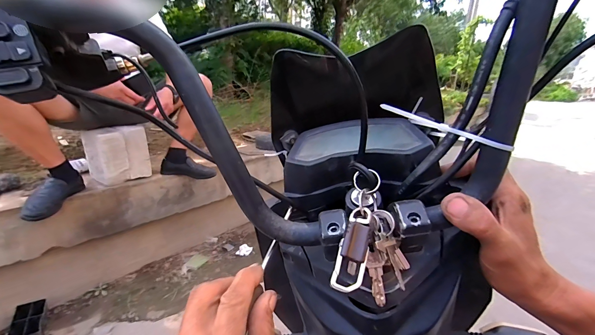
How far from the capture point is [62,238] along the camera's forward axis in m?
1.142

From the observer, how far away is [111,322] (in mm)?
1108

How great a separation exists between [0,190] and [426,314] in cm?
151.1

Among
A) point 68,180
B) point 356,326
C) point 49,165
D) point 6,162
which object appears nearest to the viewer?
point 356,326

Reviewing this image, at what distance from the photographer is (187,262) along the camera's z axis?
153.5 centimetres

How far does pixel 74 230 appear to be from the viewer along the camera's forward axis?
3.825ft

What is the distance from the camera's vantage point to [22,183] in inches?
45.39

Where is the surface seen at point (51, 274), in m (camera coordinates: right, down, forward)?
(-1.035, 0.449, 1.180)

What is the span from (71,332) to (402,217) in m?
1.421

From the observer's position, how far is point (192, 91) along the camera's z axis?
0.223 metres

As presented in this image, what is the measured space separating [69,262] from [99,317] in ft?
0.956

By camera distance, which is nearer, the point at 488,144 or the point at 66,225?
the point at 488,144

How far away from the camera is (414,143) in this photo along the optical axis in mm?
284

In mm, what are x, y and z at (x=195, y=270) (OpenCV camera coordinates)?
(-543, 545, 1489)

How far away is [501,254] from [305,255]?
0.551 ft

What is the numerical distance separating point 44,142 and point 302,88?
1101 millimetres

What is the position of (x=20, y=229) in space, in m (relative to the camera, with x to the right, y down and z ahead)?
(-1.003, 0.226, 1.017)

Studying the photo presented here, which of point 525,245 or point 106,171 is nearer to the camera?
point 525,245

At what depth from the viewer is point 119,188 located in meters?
1.245

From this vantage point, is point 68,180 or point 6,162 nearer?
point 68,180

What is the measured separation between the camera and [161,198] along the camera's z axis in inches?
54.93

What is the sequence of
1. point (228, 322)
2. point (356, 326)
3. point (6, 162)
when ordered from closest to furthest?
point (228, 322) → point (356, 326) → point (6, 162)

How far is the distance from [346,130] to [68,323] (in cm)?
142.1
